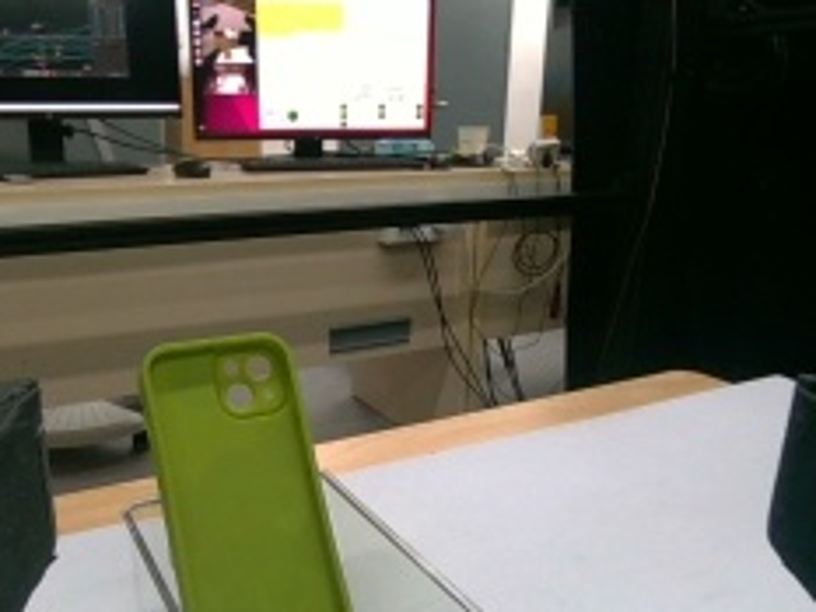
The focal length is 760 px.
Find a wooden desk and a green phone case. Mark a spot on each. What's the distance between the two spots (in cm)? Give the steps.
Wooden desk: pixel (250, 271), depth ~ 157.5 cm
Green phone case: pixel (243, 505), depth ~ 35.8 cm
Difference in the image plane ~ 27.9 cm
Depth difference = 157.5 - 35.8 = 121.7 cm
Distance = sqrt(difference in the image plane**2 + depth difference**2) = sqrt(27.9**2 + 121.7**2) = 124.9 cm
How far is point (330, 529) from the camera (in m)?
0.362
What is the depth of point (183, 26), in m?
1.774
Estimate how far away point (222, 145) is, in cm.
196.4
